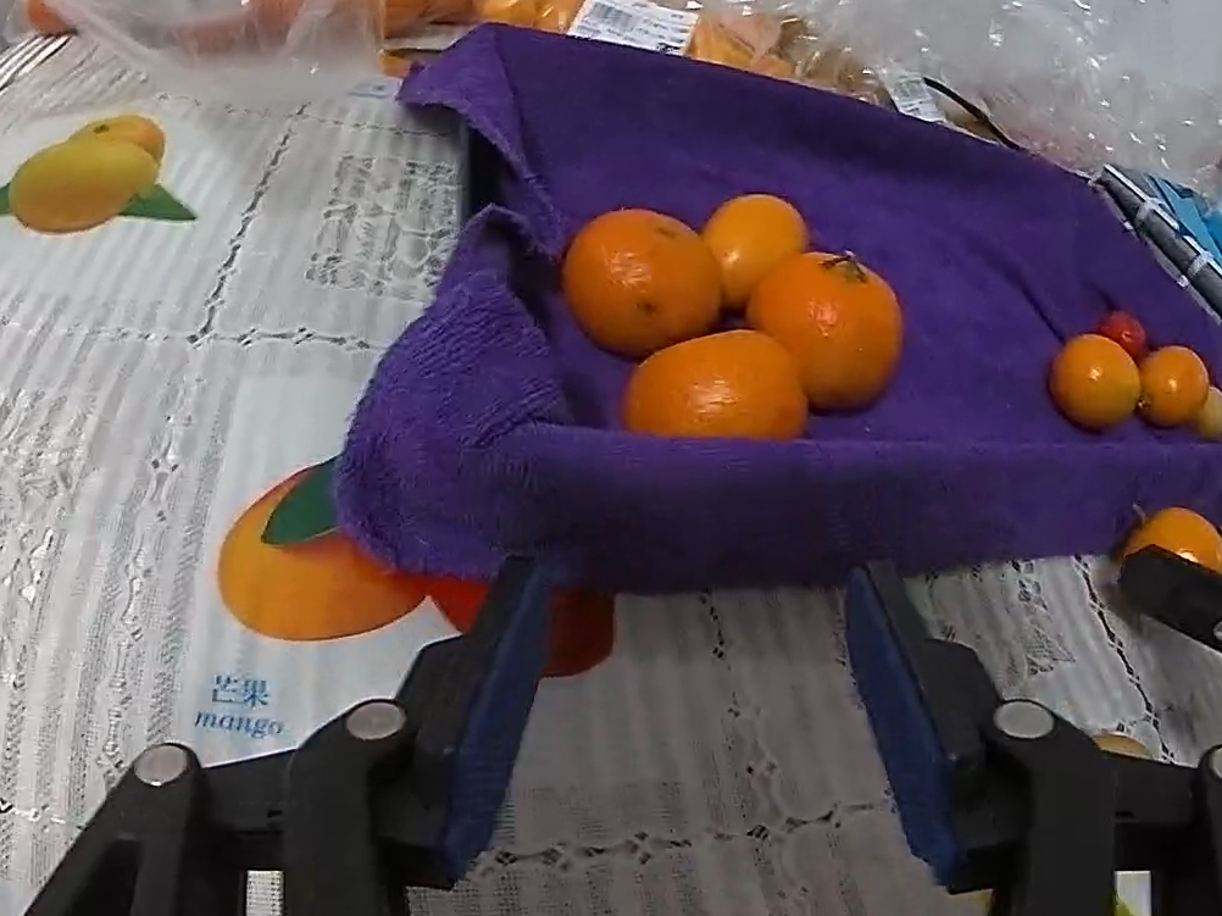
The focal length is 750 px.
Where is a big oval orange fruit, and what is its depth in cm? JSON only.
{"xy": [638, 273], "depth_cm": 18.1}
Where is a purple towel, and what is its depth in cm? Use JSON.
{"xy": [482, 444], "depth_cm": 12.3}
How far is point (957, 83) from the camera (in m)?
0.398
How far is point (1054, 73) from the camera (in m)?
0.455
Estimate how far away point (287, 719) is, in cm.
10.9
